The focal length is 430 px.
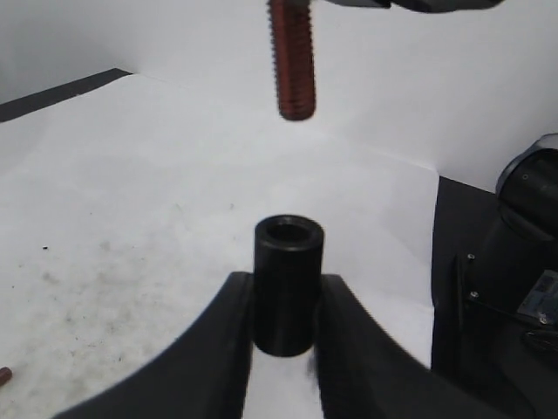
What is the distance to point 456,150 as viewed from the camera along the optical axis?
2.292 feet

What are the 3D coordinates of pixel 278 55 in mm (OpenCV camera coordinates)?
(0, -28, 89)

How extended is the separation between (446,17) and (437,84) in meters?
0.10

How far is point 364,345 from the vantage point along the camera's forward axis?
0.266 ft

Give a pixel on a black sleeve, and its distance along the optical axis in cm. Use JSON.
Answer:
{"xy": [289, 283], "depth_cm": 10.6}

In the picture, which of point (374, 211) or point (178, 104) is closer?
point (374, 211)

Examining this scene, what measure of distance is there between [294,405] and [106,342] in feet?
0.51

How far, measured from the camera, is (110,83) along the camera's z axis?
789 millimetres

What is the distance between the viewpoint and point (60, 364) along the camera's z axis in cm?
32.0

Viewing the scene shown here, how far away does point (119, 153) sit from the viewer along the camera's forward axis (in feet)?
1.93

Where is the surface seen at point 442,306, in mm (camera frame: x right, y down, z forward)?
(168, 120, 448)

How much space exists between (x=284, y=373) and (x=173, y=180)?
11.72 inches

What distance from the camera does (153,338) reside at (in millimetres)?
354

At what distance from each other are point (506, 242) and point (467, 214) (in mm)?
209

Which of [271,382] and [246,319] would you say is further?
[271,382]

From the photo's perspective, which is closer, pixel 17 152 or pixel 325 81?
pixel 17 152

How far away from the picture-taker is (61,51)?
34.68 inches

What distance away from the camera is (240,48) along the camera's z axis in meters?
0.76
